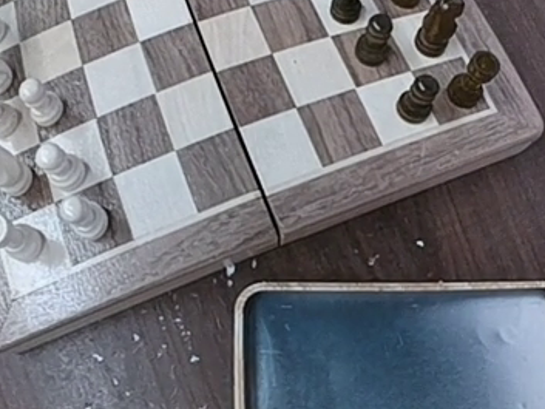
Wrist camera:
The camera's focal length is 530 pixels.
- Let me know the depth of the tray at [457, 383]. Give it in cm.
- Approx. 22.6cm.
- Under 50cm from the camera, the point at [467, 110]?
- Yes.
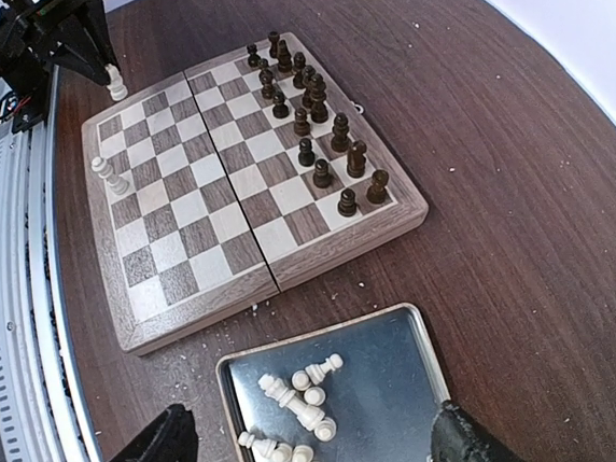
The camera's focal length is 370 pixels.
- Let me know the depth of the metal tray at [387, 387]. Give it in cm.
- Approx. 26.5cm.
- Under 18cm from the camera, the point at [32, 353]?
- No.
